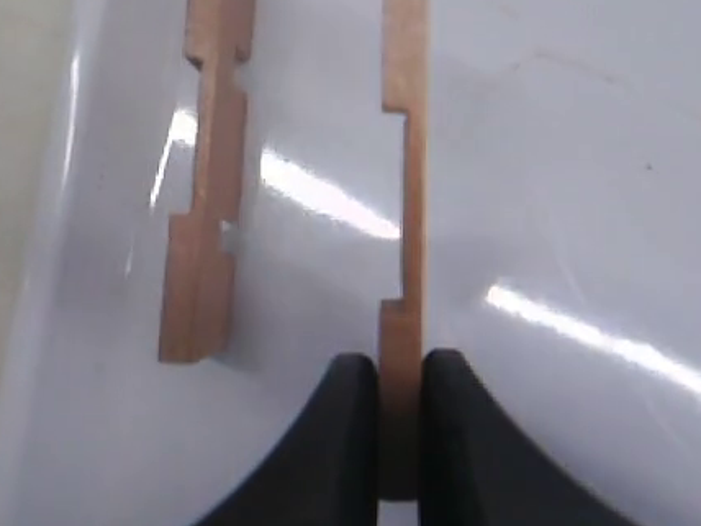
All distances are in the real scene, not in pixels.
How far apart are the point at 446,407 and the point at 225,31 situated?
0.274ft

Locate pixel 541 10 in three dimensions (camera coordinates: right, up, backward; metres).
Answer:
(0.039, 0.052, -0.164)

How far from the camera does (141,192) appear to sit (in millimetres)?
164

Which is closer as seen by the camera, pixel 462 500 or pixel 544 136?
pixel 462 500

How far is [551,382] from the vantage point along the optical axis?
0.162m

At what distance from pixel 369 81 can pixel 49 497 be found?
104 millimetres

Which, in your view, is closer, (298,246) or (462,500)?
(462,500)

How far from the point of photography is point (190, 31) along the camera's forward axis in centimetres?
14.0

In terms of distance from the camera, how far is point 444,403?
9.8 centimetres

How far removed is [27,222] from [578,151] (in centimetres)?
11.3

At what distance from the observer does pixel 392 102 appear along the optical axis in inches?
4.37

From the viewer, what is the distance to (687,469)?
0.528 feet

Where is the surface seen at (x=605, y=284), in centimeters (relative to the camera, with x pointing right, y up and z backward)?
(5.1, -0.4, -16.2)

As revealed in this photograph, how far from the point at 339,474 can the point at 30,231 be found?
0.108 metres

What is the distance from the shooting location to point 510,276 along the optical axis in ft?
0.534

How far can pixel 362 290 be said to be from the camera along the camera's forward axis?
0.163 meters

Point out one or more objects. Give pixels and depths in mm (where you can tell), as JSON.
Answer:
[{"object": "white tray", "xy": [631, 110], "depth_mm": 163}, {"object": "notched stick", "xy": [405, 110]}]
